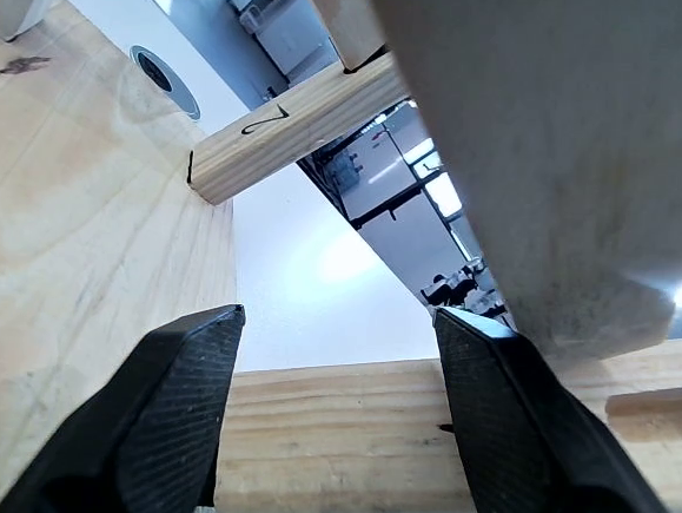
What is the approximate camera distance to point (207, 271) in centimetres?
18.8

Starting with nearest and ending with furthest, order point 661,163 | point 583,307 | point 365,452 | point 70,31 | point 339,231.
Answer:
1. point 661,163
2. point 583,307
3. point 365,452
4. point 70,31
5. point 339,231

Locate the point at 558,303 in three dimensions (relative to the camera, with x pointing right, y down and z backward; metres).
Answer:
(0.042, 0.009, -0.067)

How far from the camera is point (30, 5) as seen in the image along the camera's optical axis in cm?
15.6

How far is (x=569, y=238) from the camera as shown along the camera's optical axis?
5.6 cm

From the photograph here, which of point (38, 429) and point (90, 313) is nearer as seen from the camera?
point (38, 429)

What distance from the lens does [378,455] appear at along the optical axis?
0.086 m

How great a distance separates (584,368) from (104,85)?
25.0cm

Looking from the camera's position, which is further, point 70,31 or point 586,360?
point 70,31

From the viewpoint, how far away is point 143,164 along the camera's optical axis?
19.5 centimetres

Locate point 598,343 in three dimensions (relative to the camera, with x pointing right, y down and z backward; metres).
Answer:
(0.056, 0.019, -0.076)

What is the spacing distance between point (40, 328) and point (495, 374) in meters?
0.101

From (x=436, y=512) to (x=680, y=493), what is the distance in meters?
0.048

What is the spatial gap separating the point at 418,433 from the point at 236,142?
0.650 ft

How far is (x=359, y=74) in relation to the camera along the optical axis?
0.202 metres

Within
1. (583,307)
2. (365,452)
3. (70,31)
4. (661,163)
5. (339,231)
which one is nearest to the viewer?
(661,163)

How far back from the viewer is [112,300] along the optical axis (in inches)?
4.21

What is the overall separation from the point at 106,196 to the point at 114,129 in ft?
0.170

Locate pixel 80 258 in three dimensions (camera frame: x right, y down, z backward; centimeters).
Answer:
(-7.6, 0.1, -10.6)

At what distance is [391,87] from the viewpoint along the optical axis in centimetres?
20.3

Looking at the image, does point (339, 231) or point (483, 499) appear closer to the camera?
point (483, 499)

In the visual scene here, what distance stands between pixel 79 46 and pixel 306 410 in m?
0.230

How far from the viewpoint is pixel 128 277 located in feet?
0.384
